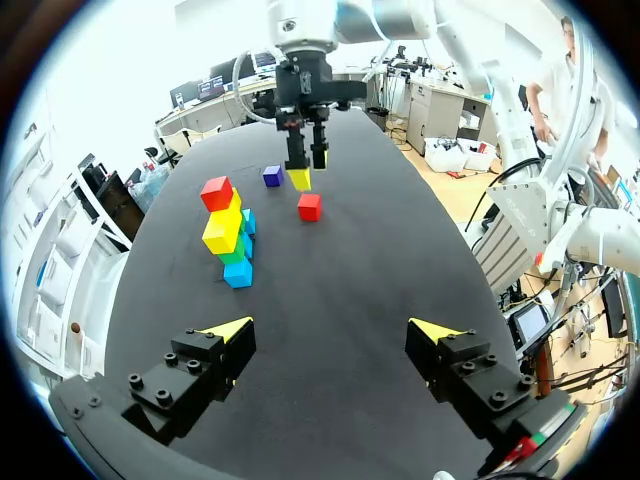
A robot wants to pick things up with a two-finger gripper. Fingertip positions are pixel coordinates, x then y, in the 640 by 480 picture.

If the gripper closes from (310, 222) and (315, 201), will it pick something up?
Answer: Yes

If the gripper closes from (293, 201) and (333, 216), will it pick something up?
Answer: Yes

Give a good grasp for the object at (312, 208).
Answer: [[295, 210], [327, 212]]

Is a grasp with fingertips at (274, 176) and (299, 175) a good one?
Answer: No

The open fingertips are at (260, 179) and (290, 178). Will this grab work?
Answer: Yes

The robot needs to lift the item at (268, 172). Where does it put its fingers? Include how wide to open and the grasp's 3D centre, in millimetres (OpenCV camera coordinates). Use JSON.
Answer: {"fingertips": [[262, 180], [286, 179]], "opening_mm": 54, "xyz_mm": [-113, -132, 404]}

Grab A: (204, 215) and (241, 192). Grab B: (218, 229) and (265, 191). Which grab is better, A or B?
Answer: A

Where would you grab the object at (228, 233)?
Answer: [[200, 213], [241, 210]]

